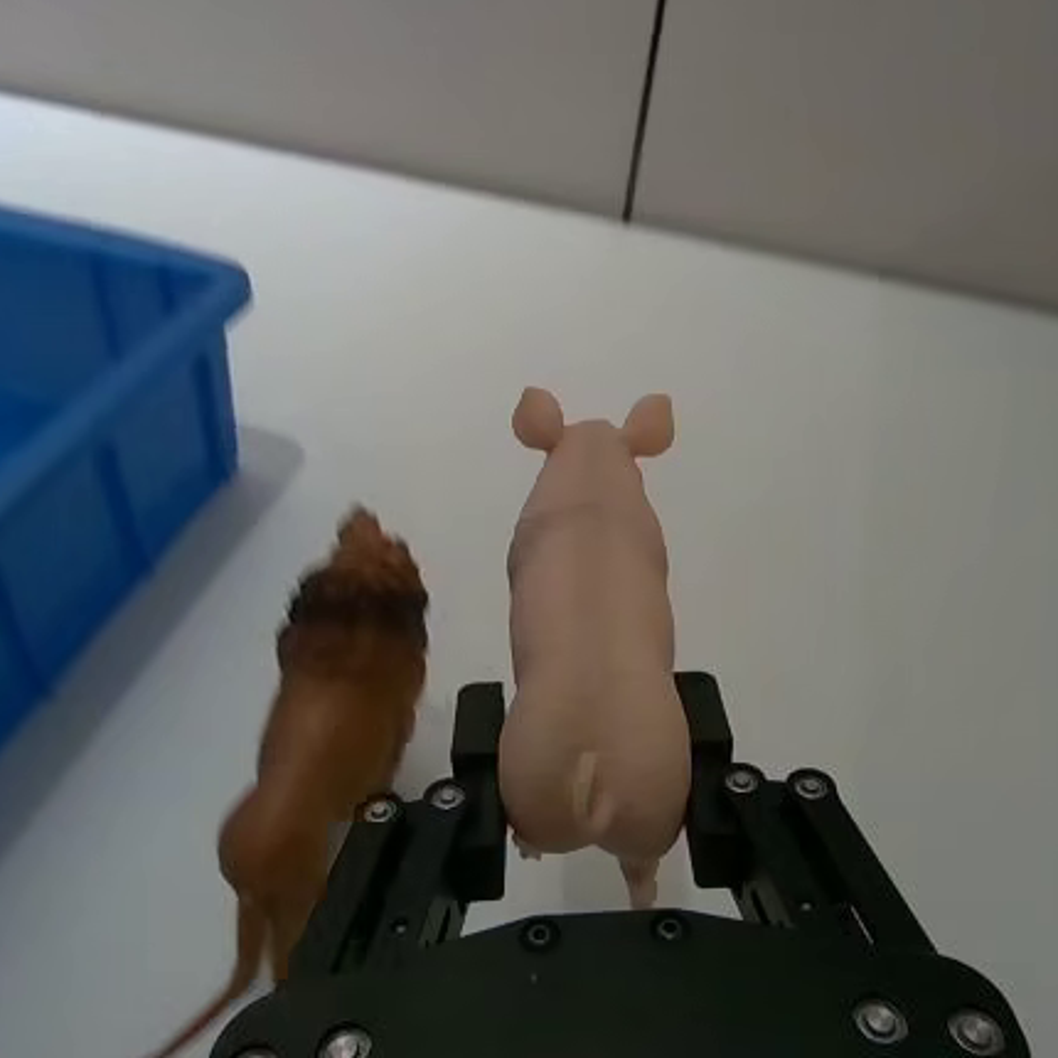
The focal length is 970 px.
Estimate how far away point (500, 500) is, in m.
0.34
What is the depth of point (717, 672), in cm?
28.5
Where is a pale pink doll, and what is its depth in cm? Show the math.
Location: (586, 618)
Edge pixels: (509, 644), (676, 650)
Apparent span = sqrt((676 - 509)^2 + (650 - 644)^2) = 167 px
True span ≈ 2.8 cm
Distance = focal length * true span / apparent span = 970 * 2.8 / 167 = 16.3 cm
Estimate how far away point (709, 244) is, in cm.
48.8
